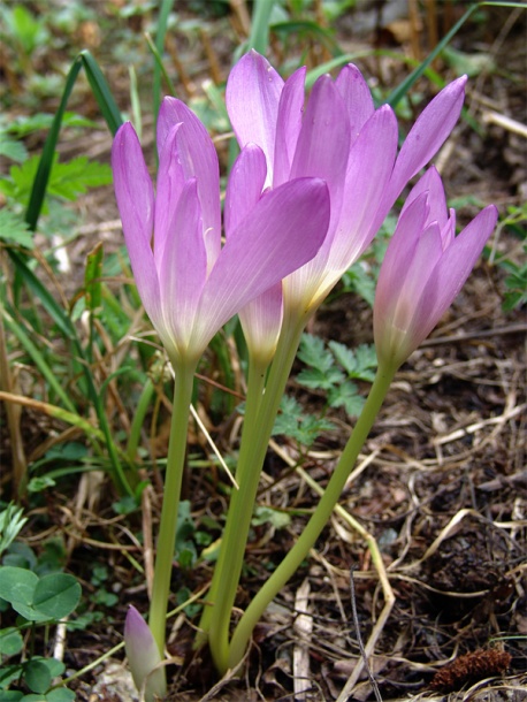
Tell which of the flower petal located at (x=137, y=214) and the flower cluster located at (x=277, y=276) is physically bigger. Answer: flower cluster
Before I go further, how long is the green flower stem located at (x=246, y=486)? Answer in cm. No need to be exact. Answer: 11
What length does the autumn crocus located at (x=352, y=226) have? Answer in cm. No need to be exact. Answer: 17
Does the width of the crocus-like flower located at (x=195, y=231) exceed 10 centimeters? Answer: No
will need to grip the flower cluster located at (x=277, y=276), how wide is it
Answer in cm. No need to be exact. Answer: 9
